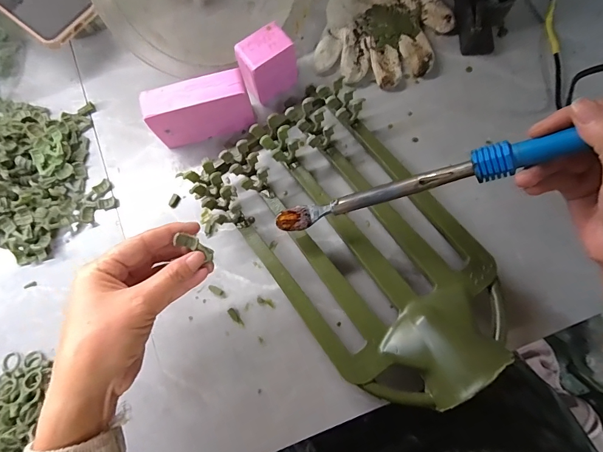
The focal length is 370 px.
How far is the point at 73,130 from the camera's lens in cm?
44.1

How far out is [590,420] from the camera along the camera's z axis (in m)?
0.440

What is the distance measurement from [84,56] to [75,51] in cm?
1.7

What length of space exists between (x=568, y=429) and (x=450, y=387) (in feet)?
0.780

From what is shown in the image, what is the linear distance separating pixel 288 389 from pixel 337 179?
0.734 feet

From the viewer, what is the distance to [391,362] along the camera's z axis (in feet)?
1.071

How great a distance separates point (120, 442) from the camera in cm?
26.4

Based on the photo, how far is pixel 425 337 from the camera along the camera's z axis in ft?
1.054

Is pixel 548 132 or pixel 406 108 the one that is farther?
pixel 406 108

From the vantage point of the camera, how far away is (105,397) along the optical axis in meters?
0.252

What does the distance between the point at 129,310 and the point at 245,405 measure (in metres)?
0.168

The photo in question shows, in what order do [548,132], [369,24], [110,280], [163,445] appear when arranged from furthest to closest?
[369,24], [163,445], [110,280], [548,132]

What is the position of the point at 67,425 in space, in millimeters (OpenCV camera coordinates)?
(-145, 124, 231)

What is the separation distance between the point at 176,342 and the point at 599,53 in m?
0.595

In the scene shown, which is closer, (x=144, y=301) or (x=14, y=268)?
(x=144, y=301)

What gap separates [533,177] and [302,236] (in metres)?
0.204

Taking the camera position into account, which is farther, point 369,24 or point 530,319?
point 369,24

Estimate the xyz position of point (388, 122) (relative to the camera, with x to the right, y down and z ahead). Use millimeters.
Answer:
(101, -121, 435)

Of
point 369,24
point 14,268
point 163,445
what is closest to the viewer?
point 163,445

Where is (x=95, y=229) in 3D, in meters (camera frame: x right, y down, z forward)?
(-0.233, 0.004, 0.421)

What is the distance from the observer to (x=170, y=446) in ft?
1.180

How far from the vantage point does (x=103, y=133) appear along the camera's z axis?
446mm

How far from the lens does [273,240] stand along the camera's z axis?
1.323ft
